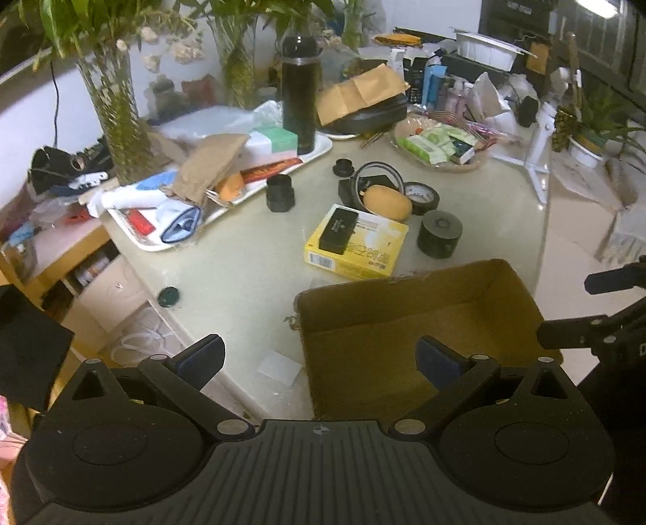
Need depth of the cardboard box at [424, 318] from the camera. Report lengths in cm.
around 32.3cm
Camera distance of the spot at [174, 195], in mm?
around 386mm
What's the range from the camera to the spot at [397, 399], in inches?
around 10.4in
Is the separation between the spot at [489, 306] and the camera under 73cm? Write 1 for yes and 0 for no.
1
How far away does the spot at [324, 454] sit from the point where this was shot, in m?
around 0.052m
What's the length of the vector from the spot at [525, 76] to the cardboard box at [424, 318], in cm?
around 125.4cm
